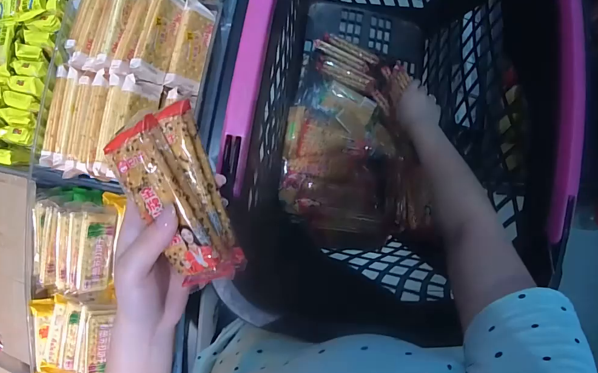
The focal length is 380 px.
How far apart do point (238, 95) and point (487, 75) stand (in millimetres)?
1020

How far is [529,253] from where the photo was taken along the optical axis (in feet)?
1.227

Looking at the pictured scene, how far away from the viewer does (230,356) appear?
0.361 meters

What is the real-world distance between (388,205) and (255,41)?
38.3 cm

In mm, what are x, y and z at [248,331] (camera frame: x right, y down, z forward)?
(-54, 157, 381)

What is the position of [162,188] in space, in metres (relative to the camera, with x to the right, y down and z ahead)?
(-0.086, 0.002, 0.225)

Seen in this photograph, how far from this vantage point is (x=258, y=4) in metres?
0.303

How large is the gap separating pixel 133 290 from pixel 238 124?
0.512 ft

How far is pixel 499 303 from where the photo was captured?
23.1cm

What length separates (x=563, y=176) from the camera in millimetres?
337

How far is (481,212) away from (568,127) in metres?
0.145

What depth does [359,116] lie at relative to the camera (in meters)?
0.669

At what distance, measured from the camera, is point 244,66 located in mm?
304

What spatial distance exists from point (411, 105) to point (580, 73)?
0.266 m

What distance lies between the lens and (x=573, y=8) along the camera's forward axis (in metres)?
0.321

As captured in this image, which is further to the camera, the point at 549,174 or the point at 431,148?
the point at 431,148

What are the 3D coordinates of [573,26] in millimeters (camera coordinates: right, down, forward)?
(324, -185, 324)

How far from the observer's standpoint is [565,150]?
1.101 ft

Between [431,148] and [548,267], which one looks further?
[431,148]

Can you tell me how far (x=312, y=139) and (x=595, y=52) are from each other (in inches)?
27.62
